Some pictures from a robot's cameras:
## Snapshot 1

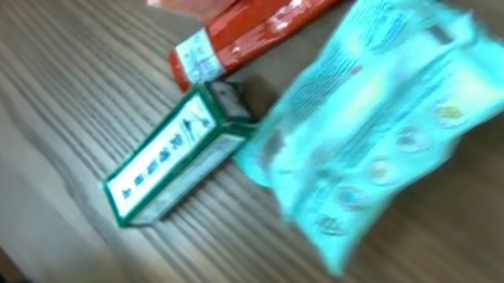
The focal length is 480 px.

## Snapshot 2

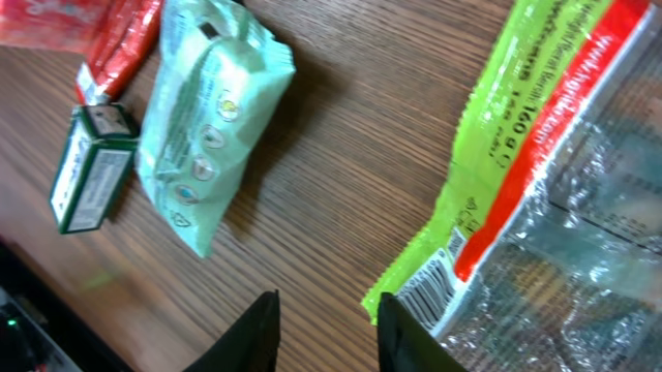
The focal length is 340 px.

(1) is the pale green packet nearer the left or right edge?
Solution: Left
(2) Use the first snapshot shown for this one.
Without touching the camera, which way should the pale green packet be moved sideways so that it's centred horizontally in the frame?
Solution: Left
